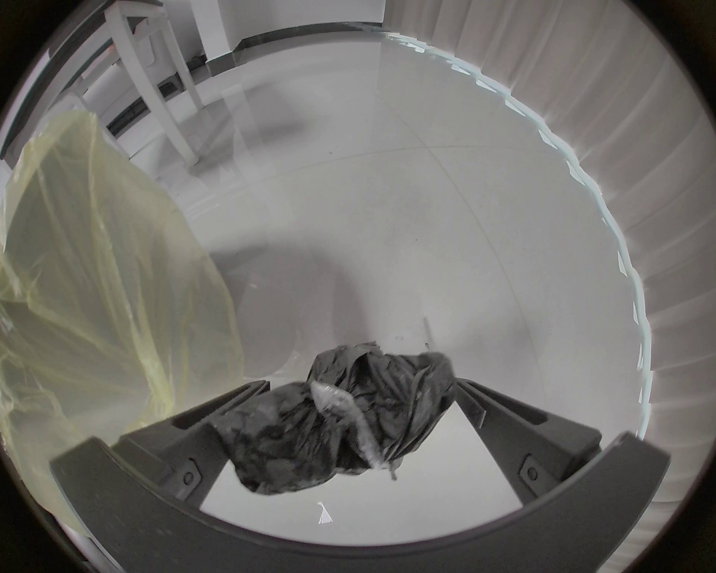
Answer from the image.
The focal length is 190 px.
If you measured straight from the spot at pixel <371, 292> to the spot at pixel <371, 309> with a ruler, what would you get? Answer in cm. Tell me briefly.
About 2.2 centimetres, straight-line.
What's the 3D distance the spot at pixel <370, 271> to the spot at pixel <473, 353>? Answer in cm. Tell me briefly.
Looks like 17.2 centimetres.
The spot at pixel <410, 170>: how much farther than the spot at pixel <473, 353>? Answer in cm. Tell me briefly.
7.6 centimetres farther.
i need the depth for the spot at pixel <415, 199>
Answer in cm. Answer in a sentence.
That's 27.9 centimetres.
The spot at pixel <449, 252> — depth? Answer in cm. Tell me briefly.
Roughly 25.7 centimetres.
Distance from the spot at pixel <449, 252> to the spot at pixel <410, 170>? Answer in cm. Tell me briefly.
Somewhere around 16.1 centimetres.
